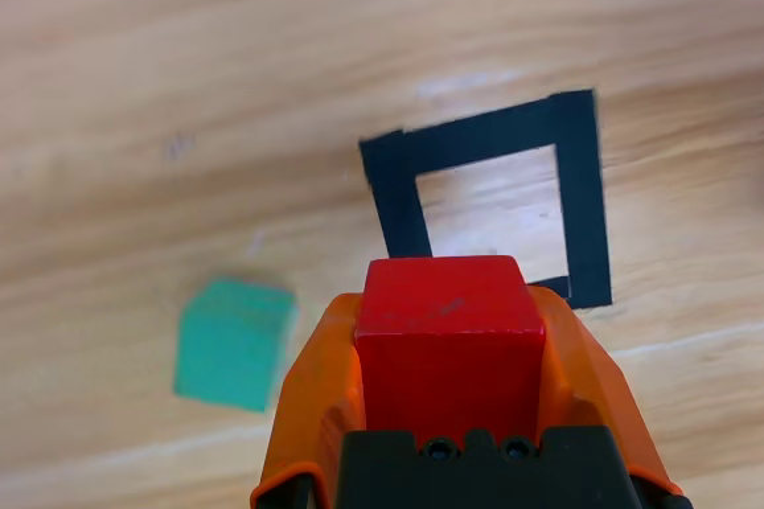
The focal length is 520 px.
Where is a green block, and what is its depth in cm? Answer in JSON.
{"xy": [234, 323], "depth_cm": 21.1}
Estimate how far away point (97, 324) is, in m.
0.252
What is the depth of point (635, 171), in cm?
23.4
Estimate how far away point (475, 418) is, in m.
0.122
